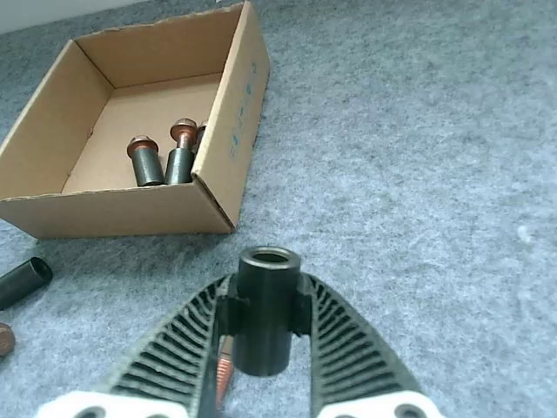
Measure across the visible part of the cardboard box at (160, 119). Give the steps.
Physical size ≈ 16.2 cm
Endpoints: (14, 124), (260, 116)
Size in the image = √((260 − 14)² + (124 − 116)²) = 246 px
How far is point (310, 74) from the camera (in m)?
0.291
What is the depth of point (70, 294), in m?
0.236
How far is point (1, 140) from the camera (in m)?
0.355
